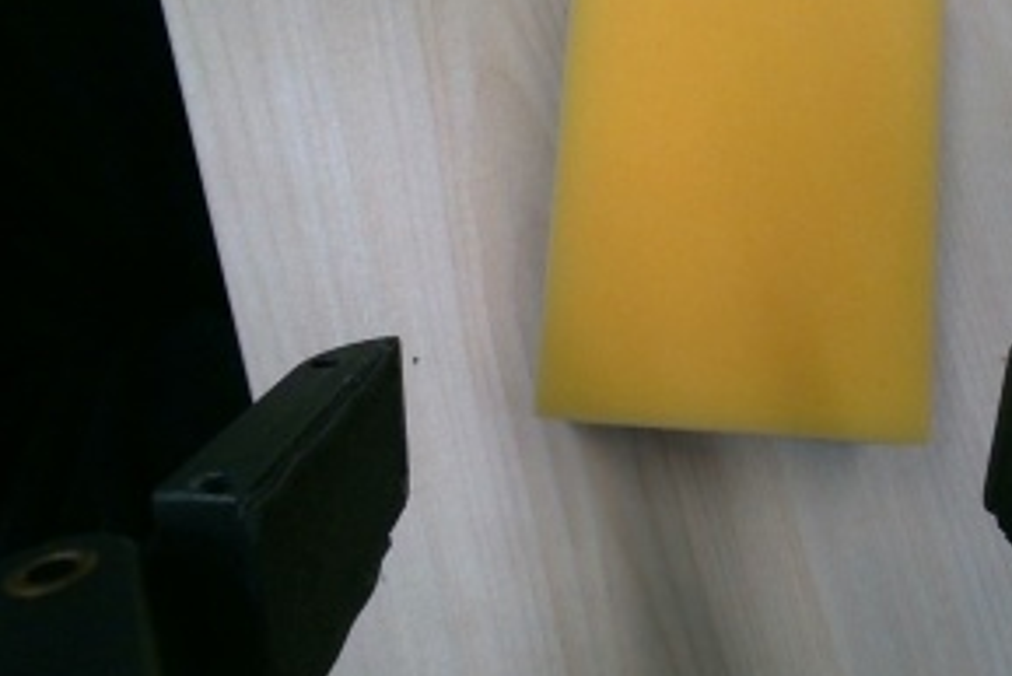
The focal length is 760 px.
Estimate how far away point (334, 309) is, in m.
0.168
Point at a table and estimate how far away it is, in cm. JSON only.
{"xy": [309, 239], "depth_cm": 17.0}
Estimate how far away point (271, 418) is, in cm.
7.6
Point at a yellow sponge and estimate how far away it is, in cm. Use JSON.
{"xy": [754, 166], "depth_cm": 13.6}
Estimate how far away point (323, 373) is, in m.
0.086
